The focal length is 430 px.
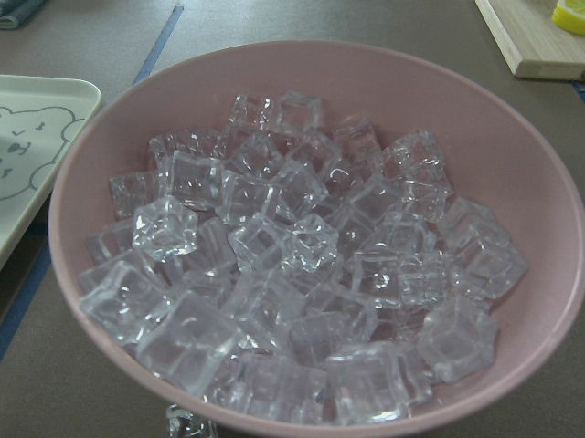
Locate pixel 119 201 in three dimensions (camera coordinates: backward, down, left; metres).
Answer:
(-0.188, -0.009, 0.077)

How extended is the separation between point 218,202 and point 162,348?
86 millimetres

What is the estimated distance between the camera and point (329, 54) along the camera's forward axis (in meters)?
0.234

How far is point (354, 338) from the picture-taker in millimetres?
167

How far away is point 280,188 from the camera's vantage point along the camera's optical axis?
0.205 meters

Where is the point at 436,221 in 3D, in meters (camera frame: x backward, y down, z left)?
(-0.212, 0.000, -0.072)

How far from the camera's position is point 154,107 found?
21.1 centimetres

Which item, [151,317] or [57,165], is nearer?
[151,317]

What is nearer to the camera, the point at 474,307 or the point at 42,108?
the point at 474,307

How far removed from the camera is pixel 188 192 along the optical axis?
0.197m

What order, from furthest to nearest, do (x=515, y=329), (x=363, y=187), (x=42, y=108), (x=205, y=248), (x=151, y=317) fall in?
(x=42, y=108)
(x=363, y=187)
(x=205, y=248)
(x=515, y=329)
(x=151, y=317)

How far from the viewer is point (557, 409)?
203 mm

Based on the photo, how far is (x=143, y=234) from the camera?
6.59 inches

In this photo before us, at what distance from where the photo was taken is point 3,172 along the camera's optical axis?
0.295 m

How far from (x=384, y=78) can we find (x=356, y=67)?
0.65 inches

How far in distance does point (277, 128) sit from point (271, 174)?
0.032m

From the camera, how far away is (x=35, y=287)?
0.239m

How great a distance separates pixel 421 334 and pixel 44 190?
0.246 m

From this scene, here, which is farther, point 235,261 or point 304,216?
point 304,216

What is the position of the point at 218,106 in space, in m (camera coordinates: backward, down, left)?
(-0.235, -0.064, 0.041)

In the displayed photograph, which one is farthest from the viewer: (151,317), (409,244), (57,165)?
(57,165)

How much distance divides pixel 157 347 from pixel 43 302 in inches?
5.73

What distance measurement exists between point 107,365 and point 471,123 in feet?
0.717
